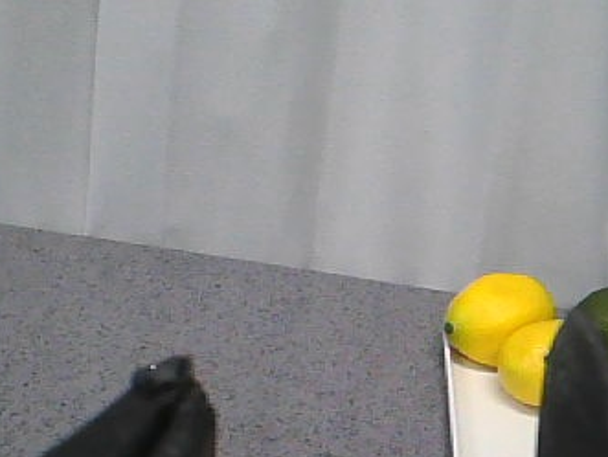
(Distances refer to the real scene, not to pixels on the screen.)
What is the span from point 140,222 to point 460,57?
295mm

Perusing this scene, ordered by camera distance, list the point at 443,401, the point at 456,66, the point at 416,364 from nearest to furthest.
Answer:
the point at 443,401, the point at 416,364, the point at 456,66

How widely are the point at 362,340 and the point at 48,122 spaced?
0.304m

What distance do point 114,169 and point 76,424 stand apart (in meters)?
0.267

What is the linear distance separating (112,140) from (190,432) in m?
0.654

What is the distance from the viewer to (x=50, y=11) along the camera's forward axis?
703 millimetres

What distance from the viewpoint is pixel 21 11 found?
705mm

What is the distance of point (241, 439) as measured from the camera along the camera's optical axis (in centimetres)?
53.6

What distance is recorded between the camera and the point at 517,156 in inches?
27.91

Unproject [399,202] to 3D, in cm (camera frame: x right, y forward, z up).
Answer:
(7.9, 74.0, 2.1)

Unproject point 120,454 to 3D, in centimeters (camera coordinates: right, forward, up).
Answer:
(-1.8, 9.0, -2.2)

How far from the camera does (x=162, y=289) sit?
27.65 inches

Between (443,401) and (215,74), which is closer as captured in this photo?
(443,401)

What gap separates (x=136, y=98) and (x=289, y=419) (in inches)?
11.71

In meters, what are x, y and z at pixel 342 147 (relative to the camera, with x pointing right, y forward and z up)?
(0.031, 0.728, 0.065)

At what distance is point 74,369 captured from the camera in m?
0.587

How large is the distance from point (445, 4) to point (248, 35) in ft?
0.499

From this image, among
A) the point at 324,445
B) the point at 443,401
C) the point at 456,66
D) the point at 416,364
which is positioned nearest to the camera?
the point at 324,445

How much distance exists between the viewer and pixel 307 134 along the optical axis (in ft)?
2.382

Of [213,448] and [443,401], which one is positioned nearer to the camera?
[213,448]

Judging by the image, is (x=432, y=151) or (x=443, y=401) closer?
(x=443, y=401)

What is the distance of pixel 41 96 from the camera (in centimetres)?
72.9

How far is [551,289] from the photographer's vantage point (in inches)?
29.60
